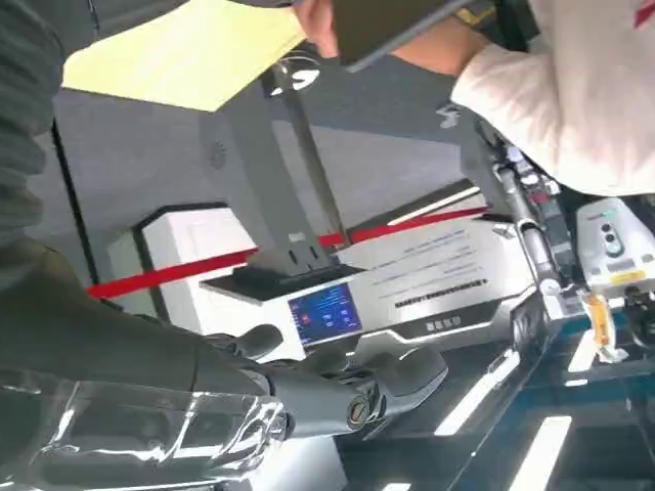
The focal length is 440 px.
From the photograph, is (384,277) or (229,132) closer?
(229,132)

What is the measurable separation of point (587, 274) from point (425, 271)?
588.2cm

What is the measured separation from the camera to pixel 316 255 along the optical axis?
57.35 inches

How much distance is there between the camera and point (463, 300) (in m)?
7.29

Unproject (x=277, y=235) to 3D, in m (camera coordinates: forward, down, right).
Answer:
(1.373, -0.030, -0.152)

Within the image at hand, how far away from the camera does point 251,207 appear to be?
55.27 inches

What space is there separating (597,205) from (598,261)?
21.6 centimetres

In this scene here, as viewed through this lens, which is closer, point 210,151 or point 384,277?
point 210,151

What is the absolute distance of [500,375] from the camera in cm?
447.9

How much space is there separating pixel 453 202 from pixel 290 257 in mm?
6005

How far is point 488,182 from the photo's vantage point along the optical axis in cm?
314.8

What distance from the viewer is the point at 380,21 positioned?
5.82 inches

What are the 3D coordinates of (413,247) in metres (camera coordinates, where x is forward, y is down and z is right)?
(7.561, 0.027, 1.484)

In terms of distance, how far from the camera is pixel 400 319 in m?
7.95

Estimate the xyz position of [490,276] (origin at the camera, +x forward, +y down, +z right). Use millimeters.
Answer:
(6994, 500, 2609)

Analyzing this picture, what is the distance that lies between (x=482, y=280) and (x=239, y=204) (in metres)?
6.33

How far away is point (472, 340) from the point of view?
7.22 meters

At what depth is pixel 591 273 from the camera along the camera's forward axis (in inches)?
66.41

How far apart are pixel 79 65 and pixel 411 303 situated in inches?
299.60

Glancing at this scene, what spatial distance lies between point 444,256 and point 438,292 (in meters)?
0.64
